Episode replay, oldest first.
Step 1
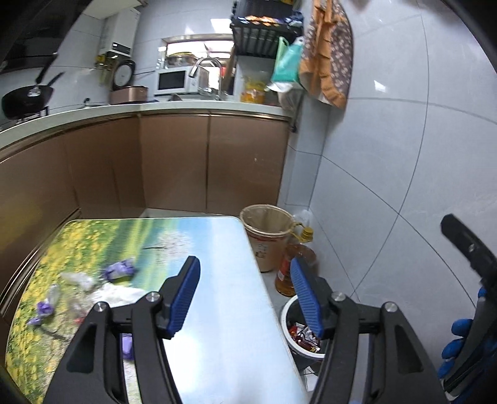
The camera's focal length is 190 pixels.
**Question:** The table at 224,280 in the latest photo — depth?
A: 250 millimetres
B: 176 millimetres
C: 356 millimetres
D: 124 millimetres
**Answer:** C

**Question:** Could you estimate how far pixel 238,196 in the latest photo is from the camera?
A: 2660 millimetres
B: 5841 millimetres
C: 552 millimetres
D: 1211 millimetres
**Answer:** D

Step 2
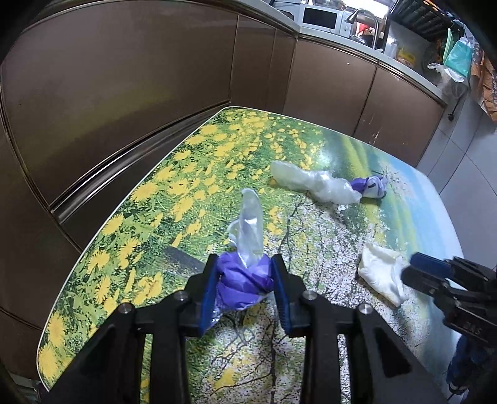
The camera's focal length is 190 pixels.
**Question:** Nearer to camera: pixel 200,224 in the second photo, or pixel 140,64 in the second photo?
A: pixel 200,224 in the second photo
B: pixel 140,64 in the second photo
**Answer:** A

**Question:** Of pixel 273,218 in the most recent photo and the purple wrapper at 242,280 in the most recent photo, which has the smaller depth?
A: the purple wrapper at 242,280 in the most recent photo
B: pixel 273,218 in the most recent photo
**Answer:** A

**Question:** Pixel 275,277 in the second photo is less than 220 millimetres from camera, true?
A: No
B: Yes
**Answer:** B

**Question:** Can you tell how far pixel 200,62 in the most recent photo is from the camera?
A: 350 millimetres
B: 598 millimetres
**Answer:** A

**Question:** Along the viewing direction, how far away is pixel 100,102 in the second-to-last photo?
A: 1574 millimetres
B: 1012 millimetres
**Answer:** B

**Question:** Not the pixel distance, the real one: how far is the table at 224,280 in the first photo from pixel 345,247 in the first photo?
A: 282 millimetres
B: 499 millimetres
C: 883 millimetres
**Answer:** B

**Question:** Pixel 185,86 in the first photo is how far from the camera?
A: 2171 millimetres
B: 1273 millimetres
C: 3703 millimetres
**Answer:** B

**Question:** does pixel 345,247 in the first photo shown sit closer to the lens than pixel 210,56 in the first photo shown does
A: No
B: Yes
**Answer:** B

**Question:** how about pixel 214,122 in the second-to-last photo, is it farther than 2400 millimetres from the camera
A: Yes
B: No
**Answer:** B

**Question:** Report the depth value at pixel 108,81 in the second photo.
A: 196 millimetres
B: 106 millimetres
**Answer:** A

